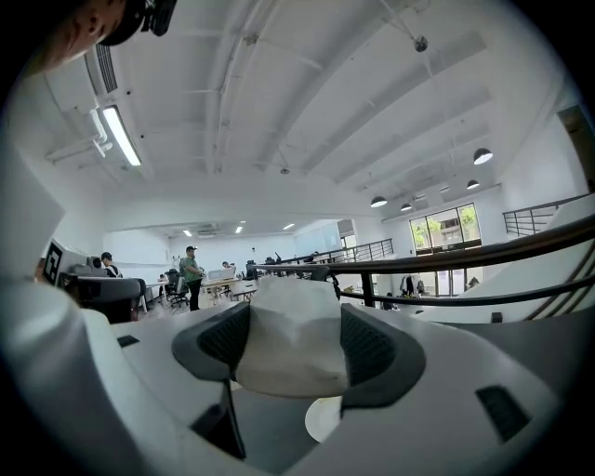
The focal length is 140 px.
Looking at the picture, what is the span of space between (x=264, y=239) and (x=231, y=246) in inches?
71.80

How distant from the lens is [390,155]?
3.670 m

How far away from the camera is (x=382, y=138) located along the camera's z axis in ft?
10.301

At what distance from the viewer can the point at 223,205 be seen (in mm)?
3315

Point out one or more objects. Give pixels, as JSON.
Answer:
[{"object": "plate", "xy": [325, 417]}]

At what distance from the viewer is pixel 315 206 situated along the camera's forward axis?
15.426 ft

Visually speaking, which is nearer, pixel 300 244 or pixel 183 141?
pixel 183 141

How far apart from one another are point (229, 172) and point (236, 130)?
1.306 meters

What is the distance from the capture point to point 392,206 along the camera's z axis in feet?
21.053

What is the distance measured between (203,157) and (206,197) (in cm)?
97.8

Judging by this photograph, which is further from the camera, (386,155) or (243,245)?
(243,245)

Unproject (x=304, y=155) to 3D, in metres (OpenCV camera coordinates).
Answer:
(0.246, -2.442, 3.806)

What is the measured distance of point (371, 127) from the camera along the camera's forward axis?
275.8 centimetres

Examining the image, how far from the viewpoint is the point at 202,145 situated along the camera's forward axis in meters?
2.358

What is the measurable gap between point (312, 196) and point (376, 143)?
2.612 m

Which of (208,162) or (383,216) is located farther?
(383,216)

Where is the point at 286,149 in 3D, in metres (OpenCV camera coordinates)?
(-0.251, -2.382, 3.389)

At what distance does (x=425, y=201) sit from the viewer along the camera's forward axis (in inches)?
203.52
